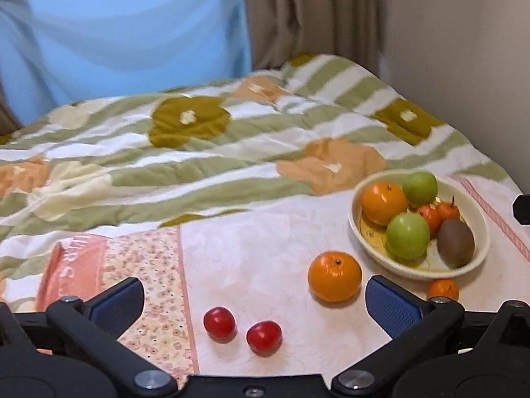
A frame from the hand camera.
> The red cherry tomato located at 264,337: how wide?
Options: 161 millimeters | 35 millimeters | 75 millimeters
35 millimeters
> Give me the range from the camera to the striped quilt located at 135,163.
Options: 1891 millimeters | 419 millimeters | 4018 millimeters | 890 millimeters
890 millimeters
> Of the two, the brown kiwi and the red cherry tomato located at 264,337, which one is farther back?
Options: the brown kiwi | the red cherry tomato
the brown kiwi
